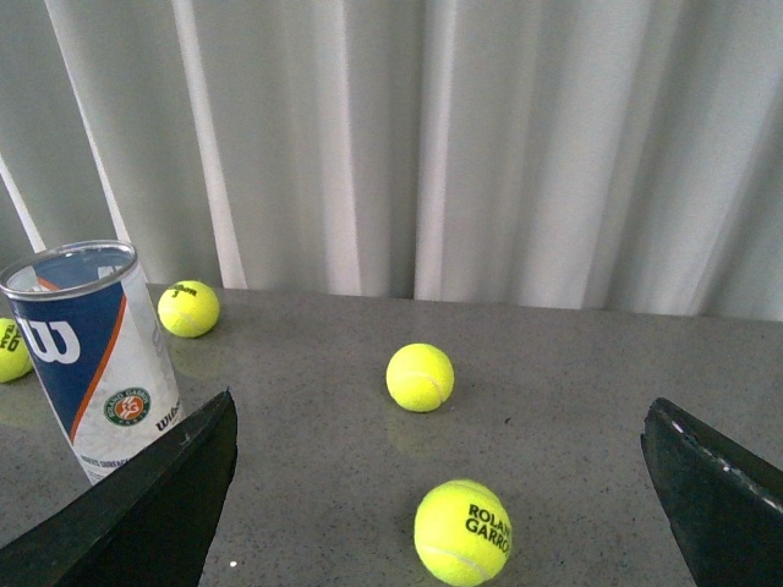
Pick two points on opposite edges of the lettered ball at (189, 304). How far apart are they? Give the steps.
True size: about 6.8 cm
Opposite edges: (189, 280), (189, 336)
Size in the image = 336 - 280 = 56 px
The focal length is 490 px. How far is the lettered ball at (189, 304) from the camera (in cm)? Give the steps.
Distance from the camera = focal length * true size / size in the image = 490 * 6.8 / 56 = 59.5 cm
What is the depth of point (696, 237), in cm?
60.7
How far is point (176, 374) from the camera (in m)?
0.55
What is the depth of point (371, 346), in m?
0.60
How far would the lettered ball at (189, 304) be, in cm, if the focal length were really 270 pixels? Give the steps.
Distance from the camera = focal length * true size / size in the image = 270 * 6.8 / 56 = 32.8 cm
